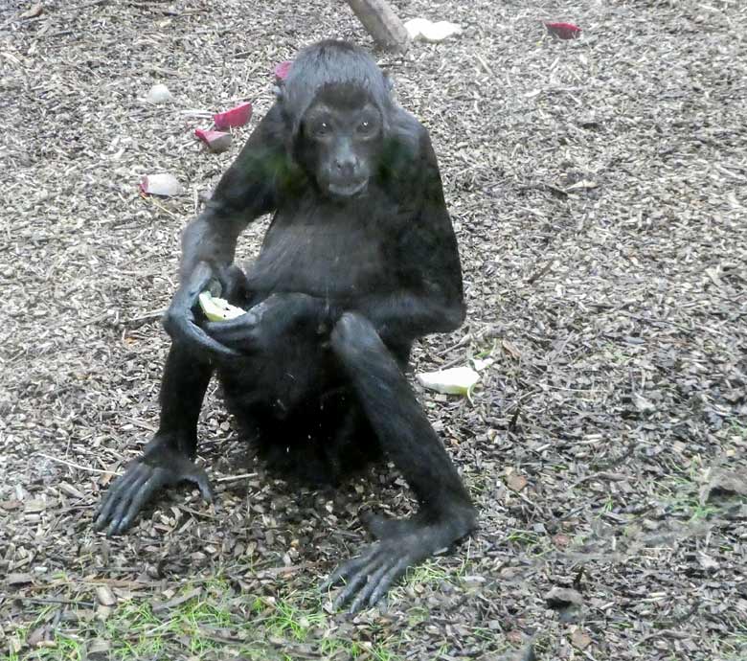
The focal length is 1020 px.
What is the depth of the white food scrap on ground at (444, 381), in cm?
573.8
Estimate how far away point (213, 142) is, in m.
7.605
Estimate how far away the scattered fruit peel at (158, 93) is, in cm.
821.9
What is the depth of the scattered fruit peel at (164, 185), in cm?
724.6
